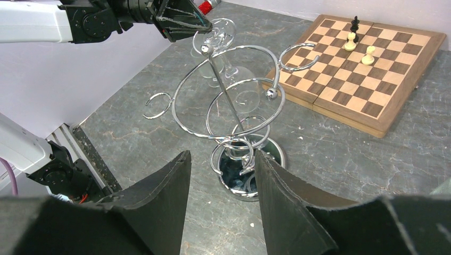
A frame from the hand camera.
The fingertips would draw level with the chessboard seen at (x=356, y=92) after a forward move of 0.278 m.
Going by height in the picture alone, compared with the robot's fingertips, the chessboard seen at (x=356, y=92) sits higher.
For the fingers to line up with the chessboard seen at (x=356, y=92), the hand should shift 0.275 m right.
